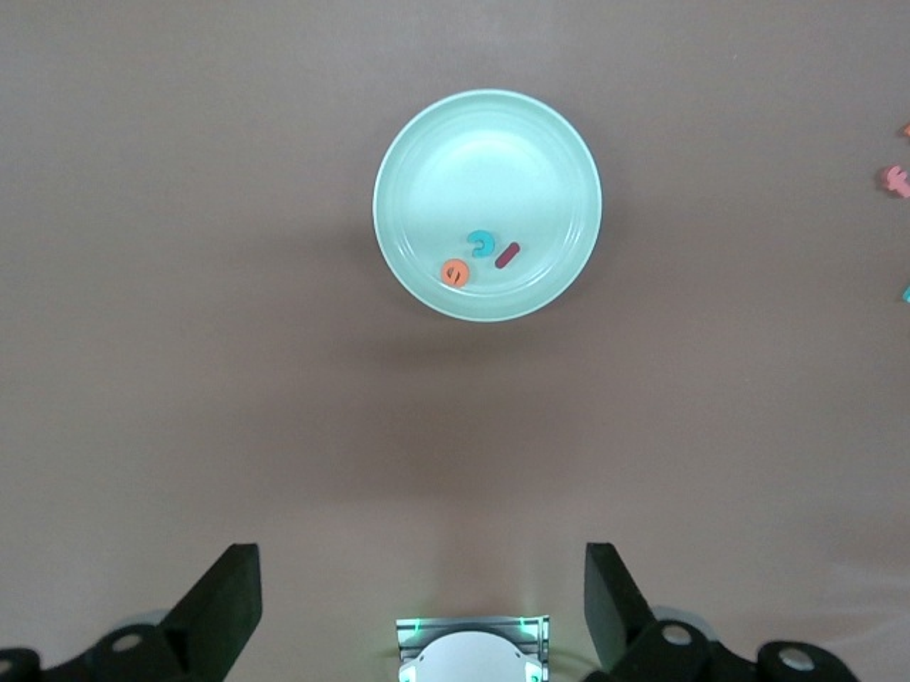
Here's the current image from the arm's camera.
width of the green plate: 0.20 m
